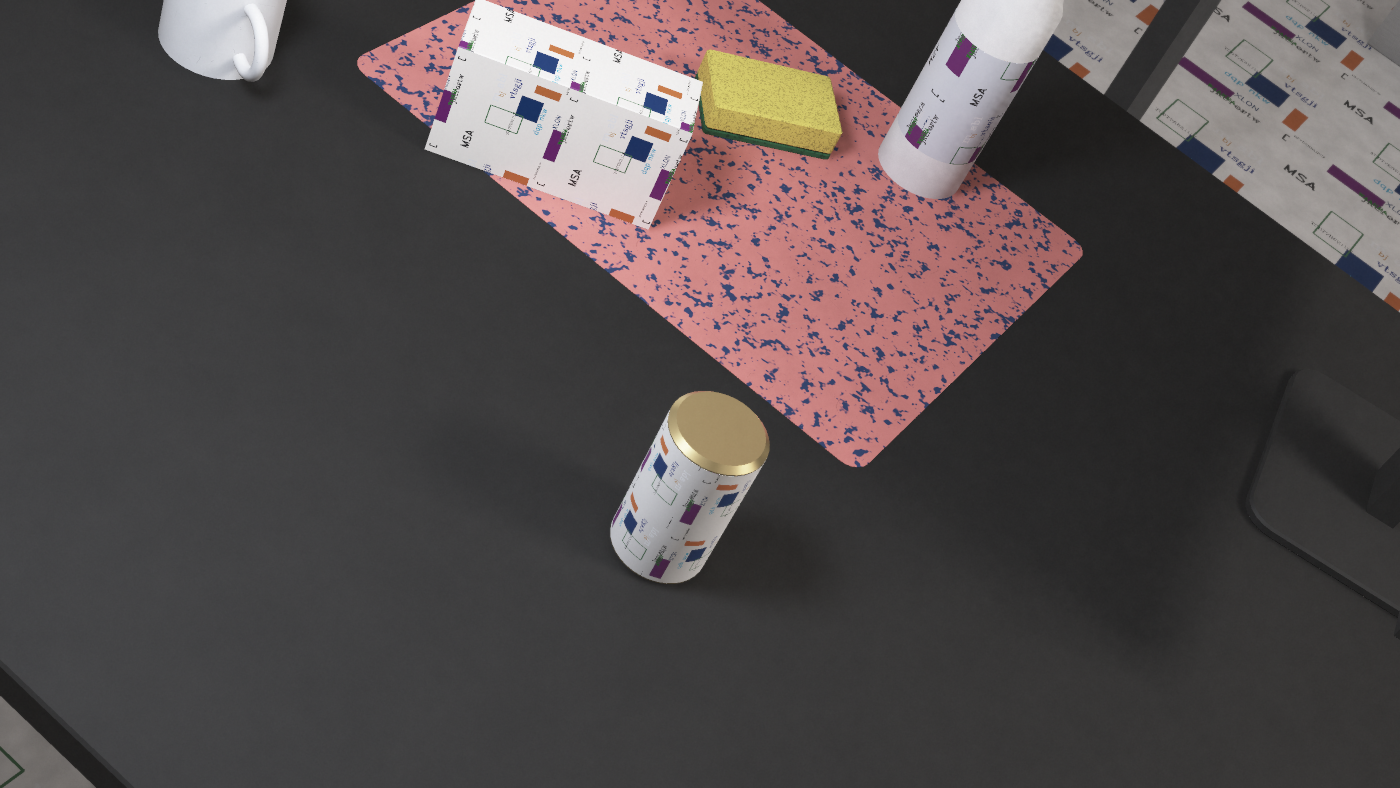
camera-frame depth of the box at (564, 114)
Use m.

1.36

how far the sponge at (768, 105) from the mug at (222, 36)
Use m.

0.44

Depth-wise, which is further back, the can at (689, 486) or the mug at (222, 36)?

mug

